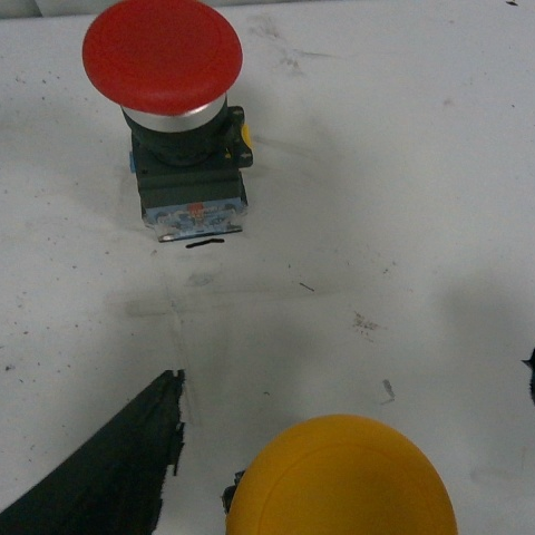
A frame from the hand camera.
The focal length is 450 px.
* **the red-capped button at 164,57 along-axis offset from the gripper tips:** 1.8 inches
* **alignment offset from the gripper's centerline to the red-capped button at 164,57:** Left 1.7 inches; up 2.4 inches
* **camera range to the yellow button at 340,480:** 2.8 inches
